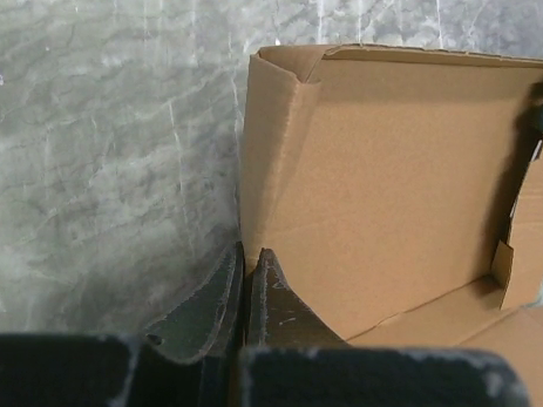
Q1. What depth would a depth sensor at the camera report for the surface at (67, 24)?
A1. approx. 17.0 cm

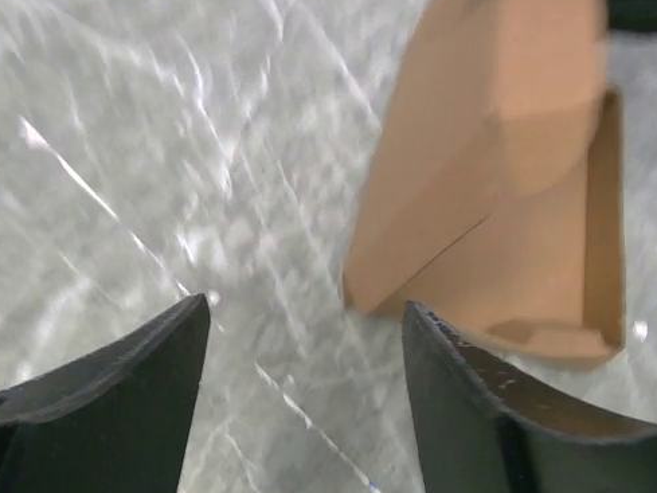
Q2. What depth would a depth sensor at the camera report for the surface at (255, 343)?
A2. approx. 27.7 cm

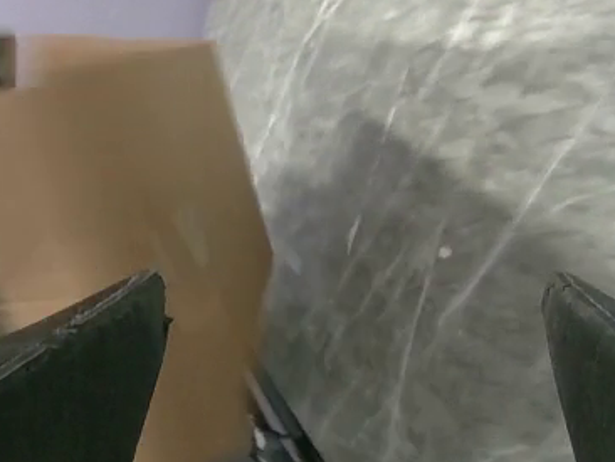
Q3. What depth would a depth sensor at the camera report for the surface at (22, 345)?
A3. approx. 10.3 cm

